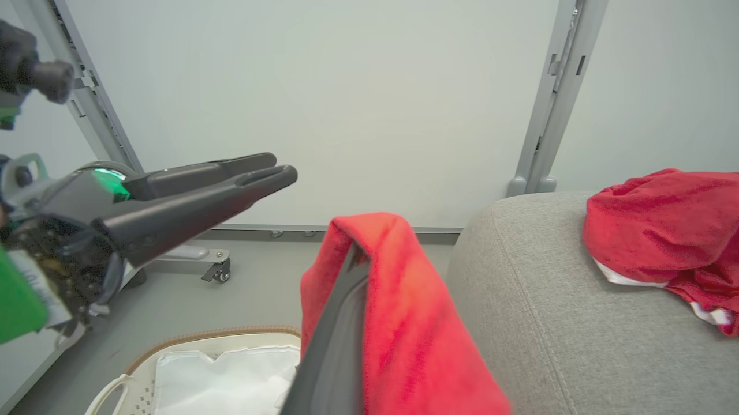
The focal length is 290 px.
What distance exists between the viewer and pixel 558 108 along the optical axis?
57.3cm

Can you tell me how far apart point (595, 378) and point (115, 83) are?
932 mm

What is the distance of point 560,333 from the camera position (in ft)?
0.787

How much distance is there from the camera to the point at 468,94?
57.1 centimetres

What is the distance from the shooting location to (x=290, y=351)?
46.6 cm

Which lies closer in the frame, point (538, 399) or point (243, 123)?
point (538, 399)

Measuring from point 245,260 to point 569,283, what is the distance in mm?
772

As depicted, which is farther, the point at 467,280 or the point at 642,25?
the point at 642,25

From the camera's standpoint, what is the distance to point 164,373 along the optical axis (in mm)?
439

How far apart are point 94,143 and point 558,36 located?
0.944 m

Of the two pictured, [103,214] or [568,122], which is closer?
[103,214]

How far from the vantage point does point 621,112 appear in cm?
55.6

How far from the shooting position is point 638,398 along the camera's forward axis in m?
0.184

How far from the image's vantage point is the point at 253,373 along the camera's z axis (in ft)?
1.554

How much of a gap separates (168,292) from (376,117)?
2.261ft

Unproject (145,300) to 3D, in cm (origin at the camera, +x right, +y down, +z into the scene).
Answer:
(-57.1, 23.9, 70.4)

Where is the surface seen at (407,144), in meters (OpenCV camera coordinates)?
(0.087, -0.142, 0.642)
